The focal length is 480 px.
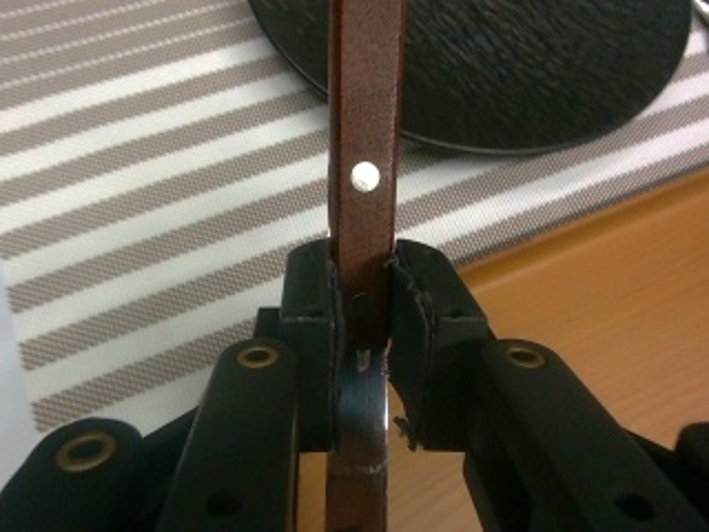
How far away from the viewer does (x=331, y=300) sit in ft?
0.265

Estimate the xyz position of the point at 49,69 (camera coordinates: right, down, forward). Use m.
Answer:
(-0.136, -0.087, 0.203)

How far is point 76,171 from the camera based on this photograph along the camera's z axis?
19.0cm

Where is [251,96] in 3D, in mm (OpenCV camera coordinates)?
(-46, -76, 212)

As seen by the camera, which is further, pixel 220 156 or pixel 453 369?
pixel 220 156

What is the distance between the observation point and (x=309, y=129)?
0.210 m

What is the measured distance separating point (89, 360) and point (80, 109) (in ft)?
0.358

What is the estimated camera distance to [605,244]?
208mm

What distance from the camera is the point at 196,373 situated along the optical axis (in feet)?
0.563

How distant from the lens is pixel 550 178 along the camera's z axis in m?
0.219

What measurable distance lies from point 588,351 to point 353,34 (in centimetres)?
15.7

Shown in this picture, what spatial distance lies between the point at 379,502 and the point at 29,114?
0.682 feet

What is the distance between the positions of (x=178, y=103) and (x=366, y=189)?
15.1 cm

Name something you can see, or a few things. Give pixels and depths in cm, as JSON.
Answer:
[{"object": "knife", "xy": [362, 189], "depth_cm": 9.1}, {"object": "striped placemat", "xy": [125, 222], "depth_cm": 18.6}]

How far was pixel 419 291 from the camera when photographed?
0.083 metres

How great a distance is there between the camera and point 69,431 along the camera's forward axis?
58mm

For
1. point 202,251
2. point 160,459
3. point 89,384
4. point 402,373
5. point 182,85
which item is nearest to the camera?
point 160,459

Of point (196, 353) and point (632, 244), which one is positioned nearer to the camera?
point (196, 353)
